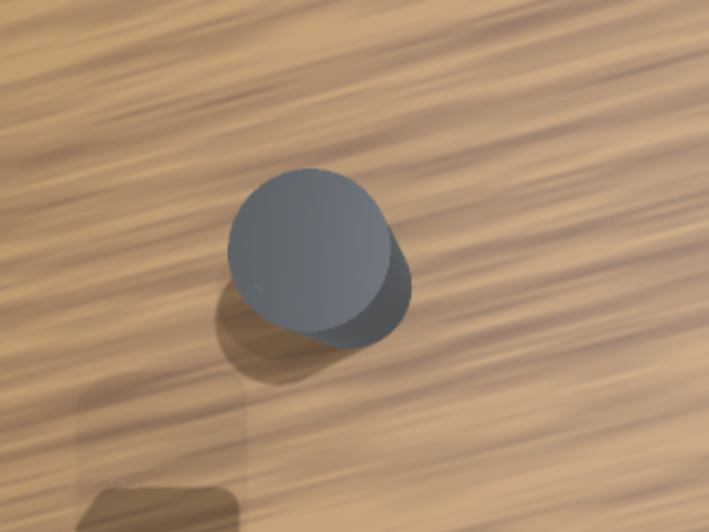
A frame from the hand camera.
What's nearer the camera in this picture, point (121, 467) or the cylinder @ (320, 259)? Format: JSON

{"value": "cylinder @ (320, 259)"}

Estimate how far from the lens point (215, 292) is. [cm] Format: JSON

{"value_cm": 29.9}

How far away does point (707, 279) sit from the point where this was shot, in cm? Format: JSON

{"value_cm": 28.8}

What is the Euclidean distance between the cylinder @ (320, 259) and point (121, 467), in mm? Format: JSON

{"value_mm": 101}

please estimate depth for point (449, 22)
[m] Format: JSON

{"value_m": 0.301}

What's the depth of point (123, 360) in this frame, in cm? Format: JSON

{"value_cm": 29.9}

